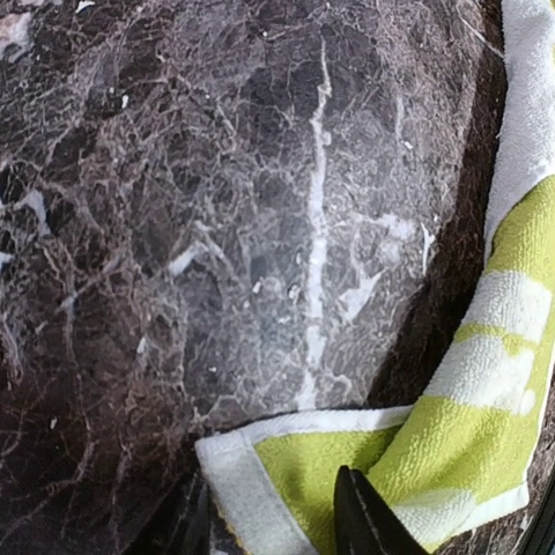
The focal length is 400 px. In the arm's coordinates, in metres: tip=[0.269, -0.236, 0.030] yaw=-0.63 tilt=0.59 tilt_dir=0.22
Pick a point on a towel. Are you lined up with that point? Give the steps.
Towel: at (446, 459)
Spot straight below the gripper: (262, 478)
Offset right in the picture ≈ 0.057 m
Offset up in the picture ≈ -0.004 m
Picture right, in the arm's axes = (cos(yaw), sin(yaw)) = (cos(-0.63), sin(-0.63)) = (0.808, -0.589)
Picture up, in the arm's axes = (-sin(yaw), cos(yaw)) = (0.589, 0.808)
Move = offset right × picture right + offset up × picture up = 0.057 × (0.808, -0.589) + (-0.004) × (0.589, 0.808) = (0.044, -0.037) m
Target = tip + move = (0.269, -0.236) + (0.044, -0.037) = (0.313, -0.273) m
Length of the move = √(0.044² + (-0.037)²) = 0.057 m
Lined up (within 0.02 m)? 0.057 ≥ 0.02, so no
